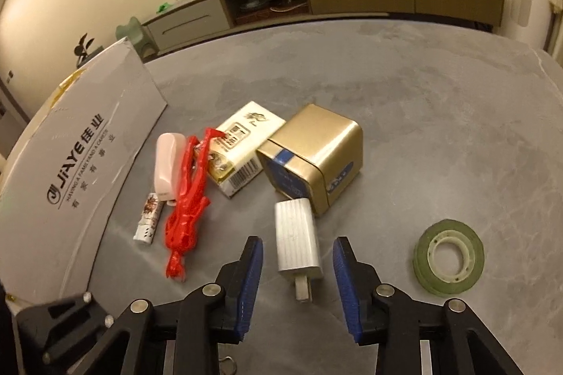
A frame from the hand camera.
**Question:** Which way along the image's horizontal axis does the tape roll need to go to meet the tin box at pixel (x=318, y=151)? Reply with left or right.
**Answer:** left

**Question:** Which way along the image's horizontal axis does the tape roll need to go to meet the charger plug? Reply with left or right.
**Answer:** left

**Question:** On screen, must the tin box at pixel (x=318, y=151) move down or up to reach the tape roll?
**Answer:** down

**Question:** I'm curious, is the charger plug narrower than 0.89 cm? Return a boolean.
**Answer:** false

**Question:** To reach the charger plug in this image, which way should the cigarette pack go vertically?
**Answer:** down

